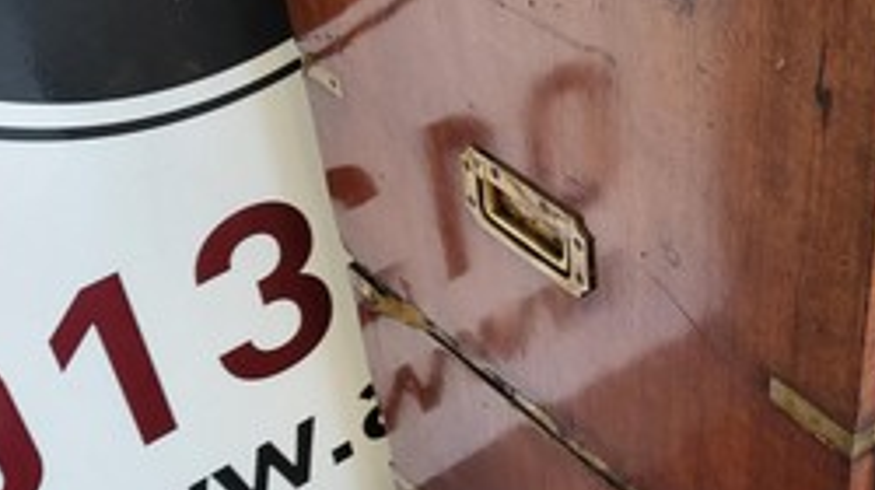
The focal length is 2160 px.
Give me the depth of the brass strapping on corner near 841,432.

approximately 1.22 metres

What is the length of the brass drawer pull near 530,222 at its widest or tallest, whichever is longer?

approximately 0.11 metres

